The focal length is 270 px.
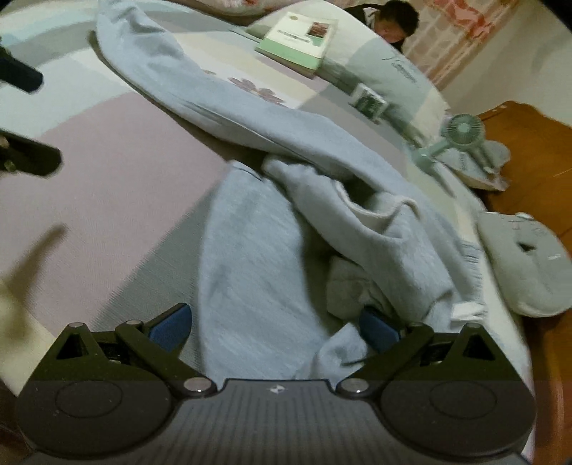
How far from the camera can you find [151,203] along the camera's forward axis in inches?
7.19

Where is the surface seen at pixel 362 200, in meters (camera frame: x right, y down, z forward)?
(0.070, -0.037, 0.212)

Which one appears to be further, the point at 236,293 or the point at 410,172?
the point at 410,172

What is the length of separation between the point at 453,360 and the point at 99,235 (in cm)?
19.6

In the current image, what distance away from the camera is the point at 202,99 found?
0.885ft

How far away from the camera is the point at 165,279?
0.16 metres

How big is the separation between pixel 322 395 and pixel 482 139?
27.32 inches

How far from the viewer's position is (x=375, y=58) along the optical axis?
59.5 centimetres

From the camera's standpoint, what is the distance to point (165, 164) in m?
0.21

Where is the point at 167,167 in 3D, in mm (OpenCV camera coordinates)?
(-95, -68, 208)

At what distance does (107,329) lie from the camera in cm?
12.3

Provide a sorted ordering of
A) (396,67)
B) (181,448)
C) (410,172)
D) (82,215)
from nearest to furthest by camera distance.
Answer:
(181,448) → (82,215) → (410,172) → (396,67)

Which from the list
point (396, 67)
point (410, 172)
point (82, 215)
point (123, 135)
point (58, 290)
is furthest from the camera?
point (396, 67)

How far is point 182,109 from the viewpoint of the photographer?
0.831 feet

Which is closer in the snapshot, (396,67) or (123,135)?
(123,135)

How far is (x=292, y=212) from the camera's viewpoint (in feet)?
0.70

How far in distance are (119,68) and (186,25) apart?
16.22 inches

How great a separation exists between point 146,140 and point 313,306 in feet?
0.68

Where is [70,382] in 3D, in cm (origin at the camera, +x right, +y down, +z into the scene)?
(-5.2, 3.4, 4.4)

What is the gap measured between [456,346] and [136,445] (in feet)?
0.29

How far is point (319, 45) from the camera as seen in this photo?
573 millimetres

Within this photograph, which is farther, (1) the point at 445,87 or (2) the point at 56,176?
(1) the point at 445,87

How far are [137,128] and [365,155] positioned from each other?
0.22 metres
